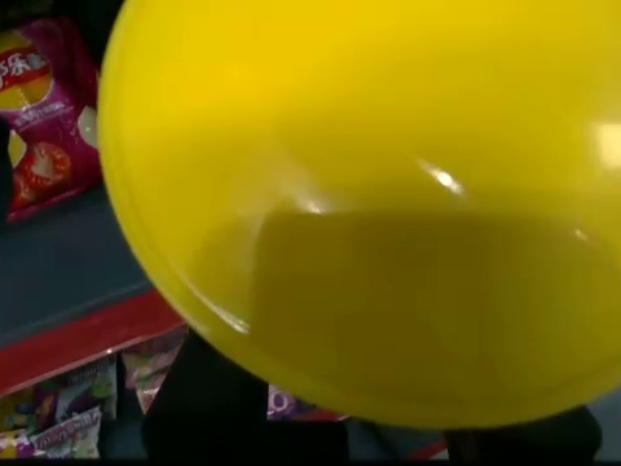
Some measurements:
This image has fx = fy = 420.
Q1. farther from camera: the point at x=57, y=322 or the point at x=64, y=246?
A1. point at x=64, y=246

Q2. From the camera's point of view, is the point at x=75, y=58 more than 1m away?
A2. no

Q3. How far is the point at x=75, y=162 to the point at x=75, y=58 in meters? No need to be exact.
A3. 0.11

